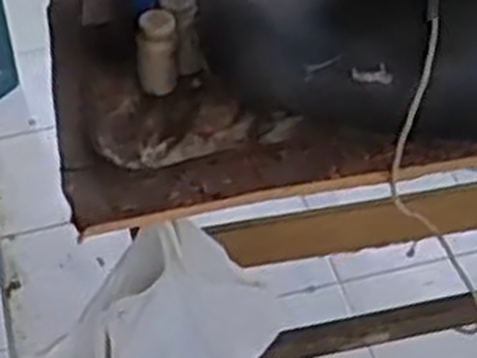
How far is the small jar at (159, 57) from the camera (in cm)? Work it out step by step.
Edge pixels: (157, 8), (156, 96)
Actual size ≈ 9.1 cm
Size in the image = √((157 - 156)² + (96 - 8)²) = 88 px
Focal length ≈ 1010 px
Depth = focal length × actual size / size in the image = 1010 × 9.1 / 88 = 104.4 cm
